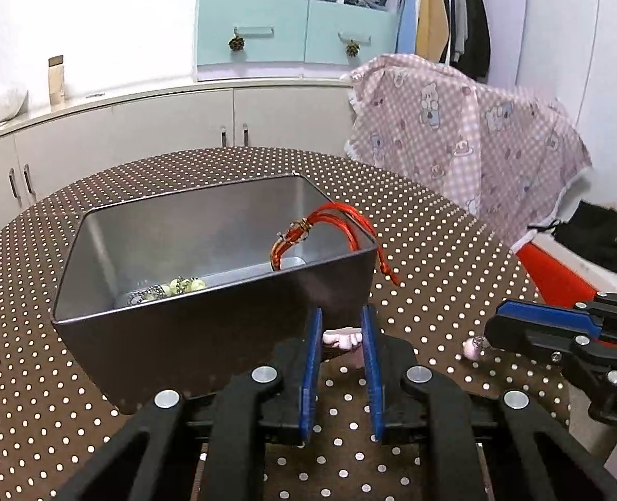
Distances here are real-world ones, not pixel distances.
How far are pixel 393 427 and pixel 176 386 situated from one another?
0.338ft

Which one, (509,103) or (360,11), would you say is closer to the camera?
(509,103)

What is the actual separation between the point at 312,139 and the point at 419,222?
2.695 feet

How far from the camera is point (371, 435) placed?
126 mm

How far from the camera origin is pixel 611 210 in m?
0.762

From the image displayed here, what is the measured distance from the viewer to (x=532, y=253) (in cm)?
88.1

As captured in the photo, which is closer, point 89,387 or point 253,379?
point 253,379

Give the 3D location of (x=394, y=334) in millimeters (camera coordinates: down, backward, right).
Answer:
(49, -177, 49)

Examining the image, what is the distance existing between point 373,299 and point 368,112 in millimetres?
942

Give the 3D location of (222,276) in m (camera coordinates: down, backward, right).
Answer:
(0.018, -0.210, -0.059)

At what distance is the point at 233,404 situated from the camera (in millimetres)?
69

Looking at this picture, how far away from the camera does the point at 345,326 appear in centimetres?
15.0

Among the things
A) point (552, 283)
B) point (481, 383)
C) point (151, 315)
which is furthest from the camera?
point (552, 283)

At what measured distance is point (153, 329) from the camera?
0.104 metres

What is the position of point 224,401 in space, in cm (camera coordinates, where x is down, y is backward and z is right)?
(3.7, -7.1, -2.1)

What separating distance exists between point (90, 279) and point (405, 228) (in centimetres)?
24.9

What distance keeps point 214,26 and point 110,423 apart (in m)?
1.036

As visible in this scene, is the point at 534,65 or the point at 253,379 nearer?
the point at 253,379

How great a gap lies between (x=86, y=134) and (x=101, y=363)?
0.937m

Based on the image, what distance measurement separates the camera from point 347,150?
1.067m

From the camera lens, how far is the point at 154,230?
17.7 cm

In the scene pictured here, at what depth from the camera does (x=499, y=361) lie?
0.157m

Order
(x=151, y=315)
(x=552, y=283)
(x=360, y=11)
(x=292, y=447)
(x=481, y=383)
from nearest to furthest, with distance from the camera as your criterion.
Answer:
(x=151, y=315) < (x=292, y=447) < (x=481, y=383) < (x=552, y=283) < (x=360, y=11)
